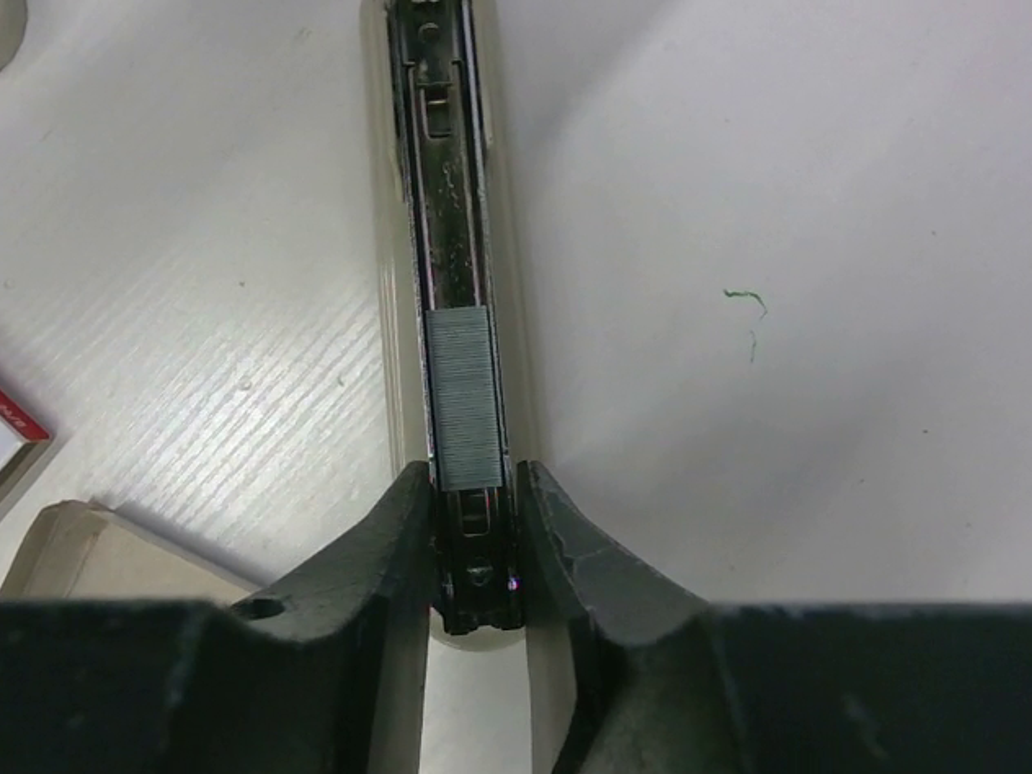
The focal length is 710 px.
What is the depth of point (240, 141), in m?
0.171
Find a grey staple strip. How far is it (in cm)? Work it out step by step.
Position in the image: (454, 327)
Edge pixels: (457, 309), (471, 488)
Apparent span = √((471 - 457)² + (488 - 309)²) = 180 px
Real span ≈ 3.4 cm
Distance = focal length · real span / apparent span = 710 · 3.4 / 180 = 13.4 cm
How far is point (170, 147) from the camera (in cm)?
17.2
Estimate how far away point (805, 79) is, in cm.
16.5
